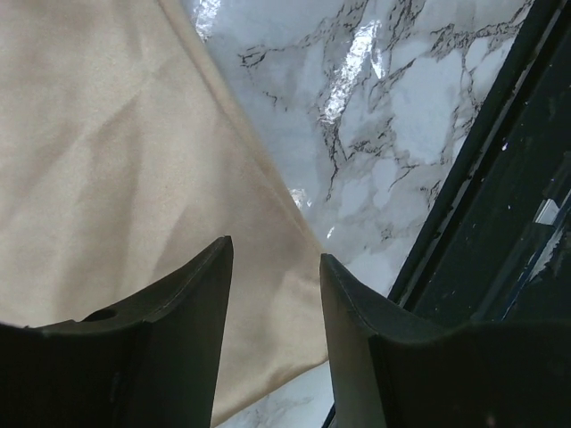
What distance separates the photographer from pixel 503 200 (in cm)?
20.9

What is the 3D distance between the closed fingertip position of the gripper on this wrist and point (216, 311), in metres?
0.03

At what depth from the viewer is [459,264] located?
0.21m

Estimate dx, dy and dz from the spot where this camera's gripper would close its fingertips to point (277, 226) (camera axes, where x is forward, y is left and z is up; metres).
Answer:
(0.038, -0.001, 0.015)

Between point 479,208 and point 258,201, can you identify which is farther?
point 479,208

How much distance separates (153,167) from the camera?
170 millimetres

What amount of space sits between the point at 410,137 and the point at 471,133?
37 millimetres

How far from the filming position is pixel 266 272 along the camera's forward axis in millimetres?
193

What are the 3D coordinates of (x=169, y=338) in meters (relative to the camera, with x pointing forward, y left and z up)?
(0.077, 0.026, -0.027)

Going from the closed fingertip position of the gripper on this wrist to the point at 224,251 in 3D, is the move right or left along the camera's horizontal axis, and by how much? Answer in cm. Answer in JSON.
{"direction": "left", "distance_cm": 2.2}

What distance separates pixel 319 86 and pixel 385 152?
0.163 ft

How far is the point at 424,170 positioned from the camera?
0.637ft

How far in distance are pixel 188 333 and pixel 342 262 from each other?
4.86 inches

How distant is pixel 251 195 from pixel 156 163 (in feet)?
0.16

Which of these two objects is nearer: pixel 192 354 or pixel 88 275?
pixel 192 354

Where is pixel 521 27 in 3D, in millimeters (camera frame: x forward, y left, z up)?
(182, -123, 101)

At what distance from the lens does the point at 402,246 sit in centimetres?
20.4

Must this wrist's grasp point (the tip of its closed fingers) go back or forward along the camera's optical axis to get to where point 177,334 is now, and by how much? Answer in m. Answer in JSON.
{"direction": "back", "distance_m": 0.066}

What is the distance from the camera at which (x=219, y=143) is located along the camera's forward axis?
0.565ft

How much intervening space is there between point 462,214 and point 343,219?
75mm

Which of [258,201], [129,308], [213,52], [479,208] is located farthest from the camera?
[479,208]

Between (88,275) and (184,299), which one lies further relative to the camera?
(88,275)

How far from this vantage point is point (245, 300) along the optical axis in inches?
7.64

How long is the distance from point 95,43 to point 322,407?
24.0 cm

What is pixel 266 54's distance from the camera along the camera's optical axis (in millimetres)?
165

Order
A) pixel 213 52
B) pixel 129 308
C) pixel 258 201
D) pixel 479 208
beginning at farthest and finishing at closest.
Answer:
pixel 479 208, pixel 258 201, pixel 213 52, pixel 129 308

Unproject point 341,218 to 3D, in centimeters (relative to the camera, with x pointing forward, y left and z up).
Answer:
(19.4, -2.9, 0.0)
